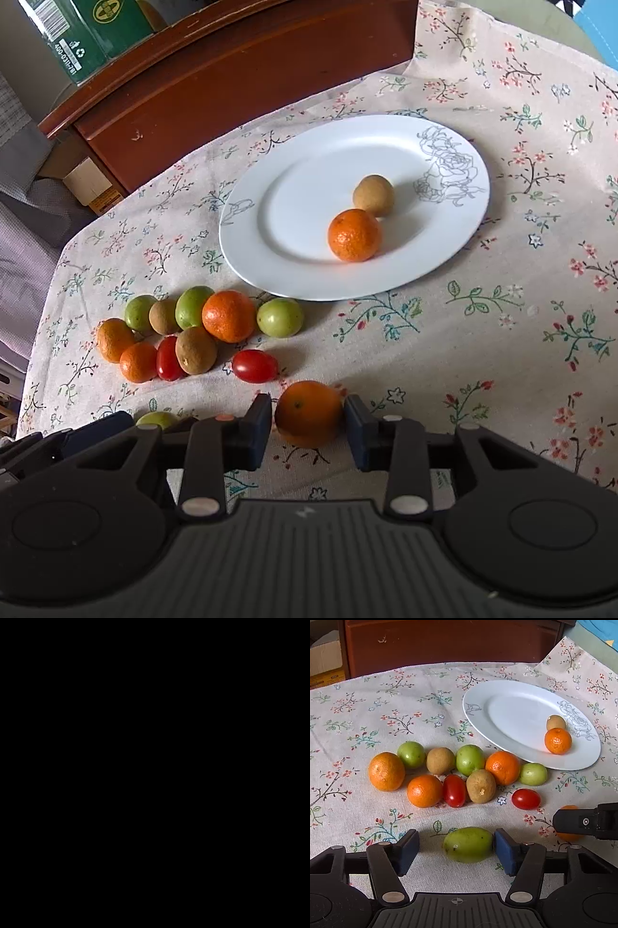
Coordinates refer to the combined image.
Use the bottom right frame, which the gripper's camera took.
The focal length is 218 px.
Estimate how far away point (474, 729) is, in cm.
26.7
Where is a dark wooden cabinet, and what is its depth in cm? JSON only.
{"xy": [446, 629], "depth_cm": 31.9}
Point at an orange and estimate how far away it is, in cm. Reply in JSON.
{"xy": [557, 741], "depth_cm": 22.9}
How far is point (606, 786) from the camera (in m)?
0.226
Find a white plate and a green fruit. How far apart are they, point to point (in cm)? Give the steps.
White plate: at (516, 708), depth: about 30.5 cm
Green fruit: at (468, 844), depth: about 14.5 cm
Gap in the image plane: about 17.2 cm
Depth gap = 30.5 - 14.5 = 16.0 cm
Total distance = sqrt(gap in the image plane^2 + depth gap^2) = sqrt(17.2^2 + 16.0^2) = 23.5 cm
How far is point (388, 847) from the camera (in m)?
0.104
